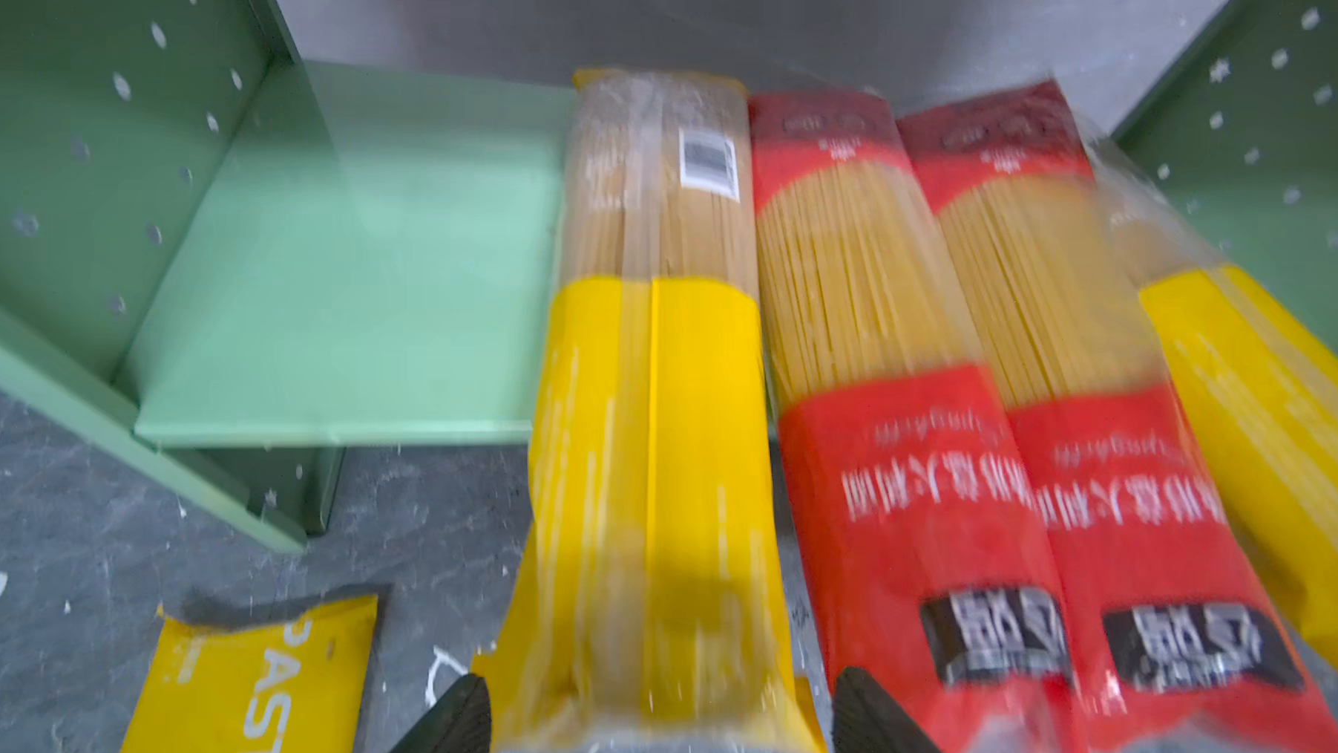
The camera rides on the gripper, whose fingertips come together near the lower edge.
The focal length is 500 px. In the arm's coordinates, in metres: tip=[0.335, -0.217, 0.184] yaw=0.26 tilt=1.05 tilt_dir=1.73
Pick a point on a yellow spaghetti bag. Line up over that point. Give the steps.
Yellow spaghetti bag: pixel (642, 644)
Going straight down, the gripper lands at: (651, 716)
Offset right in the image: about -0.002 m
Offset up in the image: about 0.013 m
Image right, in the arm's axes = (cos(yaw), sin(yaw)) = (cos(0.26), sin(0.26)) = (0.966, 0.257)
Image up, in the arm's axes = (-sin(yaw), cos(yaw)) = (-0.257, 0.966)
Move = offset right * image right + offset up * image up = -0.002 * (0.966, 0.257) + 0.013 * (-0.257, 0.966) = (-0.005, 0.012) m
Target = tip + move = (0.335, -0.217) + (-0.005, 0.012) = (0.330, -0.205) m
Length of the move = sqrt((-0.005)^2 + 0.012^2) = 0.013 m
Already lined up (within 0.02 m)? 0.013 < 0.02, so yes
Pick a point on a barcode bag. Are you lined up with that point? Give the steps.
Barcode bag: pixel (1181, 641)
Going straight down, the gripper lands at: (651, 716)
Offset right in the image: about 0.142 m
Offset up in the image: about 0.017 m
Image right, in the arm's axes = (cos(yaw), sin(yaw)) = (cos(0.26), sin(0.26)) = (0.966, 0.257)
Image up, in the arm's axes = (-sin(yaw), cos(yaw)) = (-0.257, 0.966)
Move = offset right * image right + offset up * image up = 0.142 * (0.966, 0.257) + 0.017 * (-0.257, 0.966) = (0.133, 0.053) m
Target = tip + move = (0.335, -0.217) + (0.133, 0.053) = (0.468, -0.164) m
Length of the move = sqrt(0.133^2 + 0.053^2) = 0.143 m
Lined up (within 0.02 m)? 0.143 >= 0.02, so no
